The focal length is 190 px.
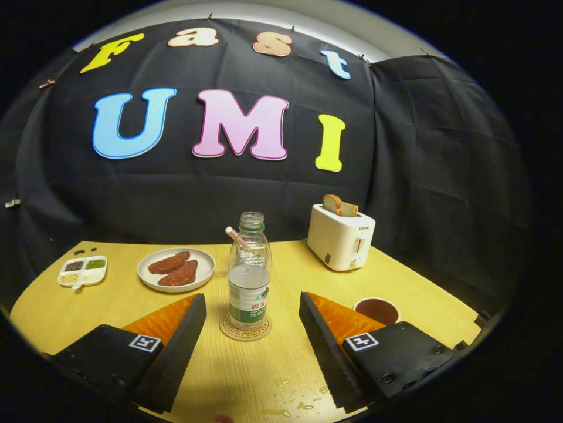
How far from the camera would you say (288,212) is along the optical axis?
2.607ft

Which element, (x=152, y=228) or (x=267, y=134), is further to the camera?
(x=267, y=134)

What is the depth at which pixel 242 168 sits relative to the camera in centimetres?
65.9

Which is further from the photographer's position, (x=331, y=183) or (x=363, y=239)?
(x=331, y=183)

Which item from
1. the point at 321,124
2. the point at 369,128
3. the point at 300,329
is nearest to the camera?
the point at 300,329

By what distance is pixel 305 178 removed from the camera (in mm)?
807

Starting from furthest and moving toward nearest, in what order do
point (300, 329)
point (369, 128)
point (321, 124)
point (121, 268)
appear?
point (369, 128) > point (321, 124) > point (121, 268) > point (300, 329)

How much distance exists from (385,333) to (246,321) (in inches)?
9.40

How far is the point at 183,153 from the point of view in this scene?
0.552 metres

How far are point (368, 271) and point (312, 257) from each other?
7.26 inches

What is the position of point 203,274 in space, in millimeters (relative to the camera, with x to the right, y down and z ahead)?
(-184, 173, 413)

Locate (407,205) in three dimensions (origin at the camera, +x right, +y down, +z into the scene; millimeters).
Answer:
(755, -46, 964)

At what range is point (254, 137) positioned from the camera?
2.157 ft

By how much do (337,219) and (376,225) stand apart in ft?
2.536

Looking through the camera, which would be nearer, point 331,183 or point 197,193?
point 197,193

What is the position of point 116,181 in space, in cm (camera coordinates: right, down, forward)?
(-54.2, -12.4, 45.9)

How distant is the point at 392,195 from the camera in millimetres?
1035

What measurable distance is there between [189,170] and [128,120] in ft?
1.062

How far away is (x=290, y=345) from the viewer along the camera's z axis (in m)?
0.237

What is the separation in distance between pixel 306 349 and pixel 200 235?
21.90 inches

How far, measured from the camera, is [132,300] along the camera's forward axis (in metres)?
0.257

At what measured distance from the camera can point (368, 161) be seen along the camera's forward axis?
40.48 inches

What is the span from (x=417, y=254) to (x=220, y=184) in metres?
1.126
